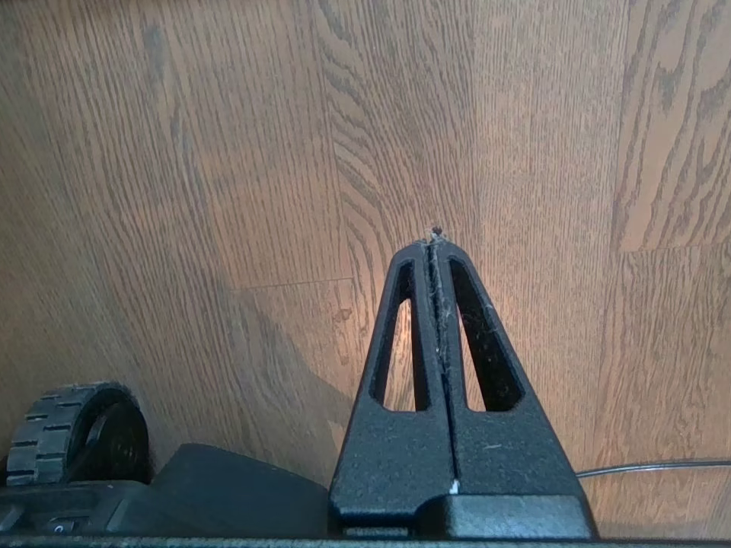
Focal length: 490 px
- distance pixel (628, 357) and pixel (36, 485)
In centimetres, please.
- 56.6 cm
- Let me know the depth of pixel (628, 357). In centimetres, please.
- 49.4 cm
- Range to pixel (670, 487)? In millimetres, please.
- 561 mm
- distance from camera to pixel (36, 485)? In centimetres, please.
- 42.6 cm
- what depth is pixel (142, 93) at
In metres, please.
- 0.427 m
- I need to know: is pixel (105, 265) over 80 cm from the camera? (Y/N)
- N
